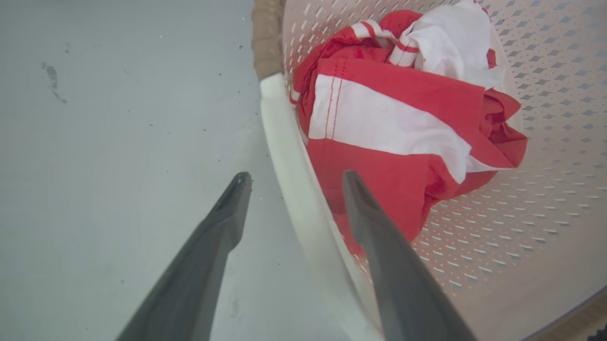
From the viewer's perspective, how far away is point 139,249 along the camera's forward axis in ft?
0.78

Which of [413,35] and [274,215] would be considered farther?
[274,215]

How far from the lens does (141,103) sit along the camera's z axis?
22.9 centimetres

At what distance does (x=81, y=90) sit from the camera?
0.22 metres

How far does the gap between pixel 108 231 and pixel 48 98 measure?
148mm

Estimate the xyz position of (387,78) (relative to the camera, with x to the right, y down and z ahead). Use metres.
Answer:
(0.059, -0.059, 0.161)

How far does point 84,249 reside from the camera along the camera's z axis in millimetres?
235

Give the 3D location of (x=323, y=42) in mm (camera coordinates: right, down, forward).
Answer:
(16, -91, 174)

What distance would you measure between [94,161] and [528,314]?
1.215ft

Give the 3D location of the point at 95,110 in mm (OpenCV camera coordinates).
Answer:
(-207, -53, 225)

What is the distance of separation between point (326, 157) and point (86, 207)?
0.25 meters

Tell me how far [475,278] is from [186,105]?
0.29m

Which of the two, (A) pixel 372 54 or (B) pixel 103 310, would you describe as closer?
(A) pixel 372 54

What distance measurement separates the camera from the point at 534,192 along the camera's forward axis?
21.8 centimetres

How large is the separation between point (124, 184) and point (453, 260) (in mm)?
316

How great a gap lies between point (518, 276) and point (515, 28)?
0.788 ft

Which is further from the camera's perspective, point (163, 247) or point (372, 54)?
point (163, 247)

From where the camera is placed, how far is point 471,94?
0.16 meters

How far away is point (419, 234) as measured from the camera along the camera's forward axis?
22.5cm

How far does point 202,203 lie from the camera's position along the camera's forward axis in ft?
0.80

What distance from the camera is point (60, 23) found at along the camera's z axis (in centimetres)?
21.3
